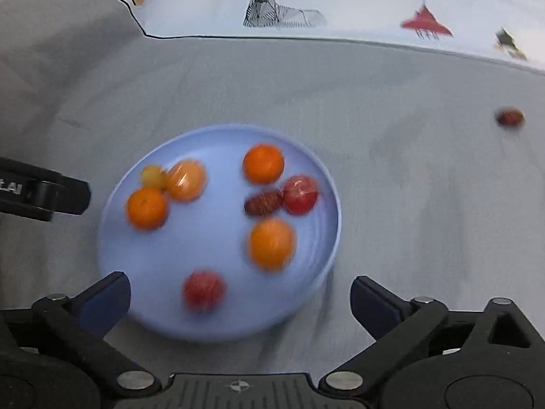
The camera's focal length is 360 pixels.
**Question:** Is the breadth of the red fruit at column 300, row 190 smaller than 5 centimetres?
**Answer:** Yes

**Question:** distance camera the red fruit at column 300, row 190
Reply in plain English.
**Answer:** It's 28.2 centimetres away.

